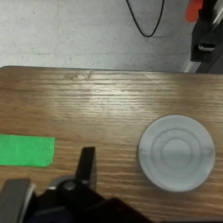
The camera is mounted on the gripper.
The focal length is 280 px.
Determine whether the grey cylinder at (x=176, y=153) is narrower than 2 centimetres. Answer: No.
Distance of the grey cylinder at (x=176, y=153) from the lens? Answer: Roughly 0.164 metres.
